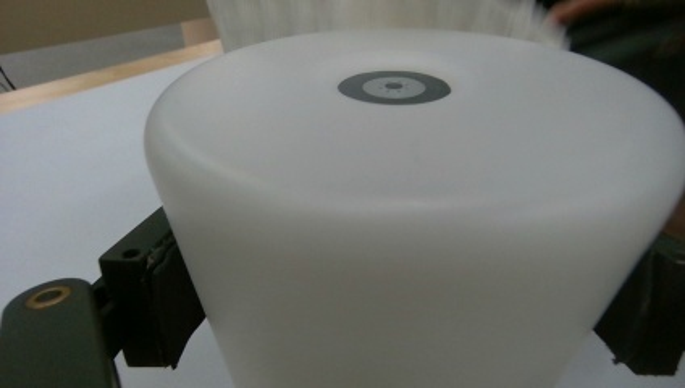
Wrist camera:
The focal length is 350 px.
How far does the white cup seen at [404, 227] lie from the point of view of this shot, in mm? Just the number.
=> 46
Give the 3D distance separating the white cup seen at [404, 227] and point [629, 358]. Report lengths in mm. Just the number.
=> 68
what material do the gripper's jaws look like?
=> They look like black plastic, with a brass-coloured ring on the left one.
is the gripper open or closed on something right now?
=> The gripper's jaws are on either side of a big white object, so it isn't fully closed.
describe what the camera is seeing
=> A large, smooth white rounded object with a grey ring mark on top sits between two black gripper jaws over a white surface, with a blurry translucent ribbed item behind it.
